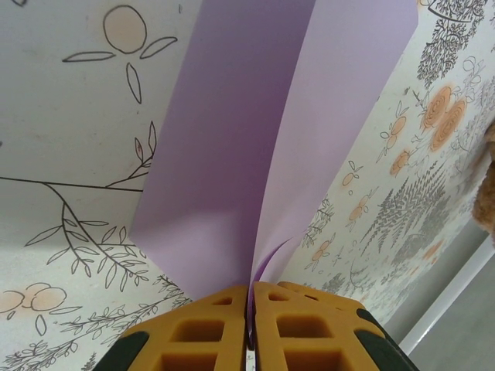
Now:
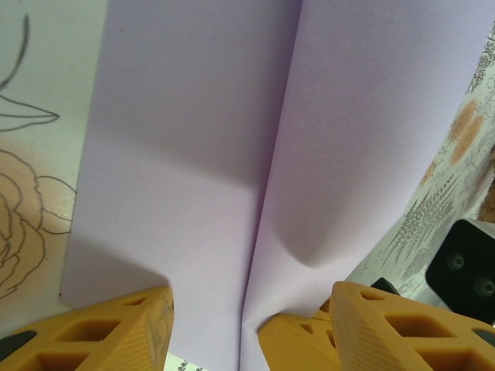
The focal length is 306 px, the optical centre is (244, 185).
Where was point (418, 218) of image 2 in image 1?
[398, 206]
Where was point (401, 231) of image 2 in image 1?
[379, 220]
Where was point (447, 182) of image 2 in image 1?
[430, 169]
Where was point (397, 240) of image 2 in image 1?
[376, 229]
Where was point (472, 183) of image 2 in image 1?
[466, 167]
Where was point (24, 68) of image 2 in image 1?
out of view
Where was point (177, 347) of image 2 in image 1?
hidden
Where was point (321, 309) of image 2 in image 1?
hidden
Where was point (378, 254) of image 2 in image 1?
[353, 244]
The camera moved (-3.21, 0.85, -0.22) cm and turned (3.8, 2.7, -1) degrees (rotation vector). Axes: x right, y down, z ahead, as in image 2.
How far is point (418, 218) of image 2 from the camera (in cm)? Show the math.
Same point in image 1: (398, 206)
Lens distortion: small
Corrected for the turn = (398, 206) rotated by (-3.8, -2.7, 1) degrees = (381, 228)
Parallax in x = 381 - 418 = -37 px
Pixels from centre = 381 - 244 = 137 px
Depth = (focal length * move right - pixels from centre * move ahead) / parallax = (306 * (-3.21) - 137 * (-0.22)) / (-37) = (-982.26 - (-30.14)) / (-37) = -952.12 / (-37) = 25.7 cm
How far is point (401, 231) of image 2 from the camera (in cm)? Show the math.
Same point in image 1: (379, 220)
Lens distortion: small
Corrected for the turn = (379, 220) rotated by (-3.8, -2.7, 1) degrees = (363, 242)
Parallax in x = 363 - 401 = -38 px
Pixels from centre = 363 - 244 = 119 px
Depth = (focal length * move right - pixels from centre * move ahead) / parallax = (306 * (-3.21) - 119 * (-0.22)) / (-38) = (-982.26 - (-26.18)) / (-38) = -956.08 / (-38) = 25.2 cm
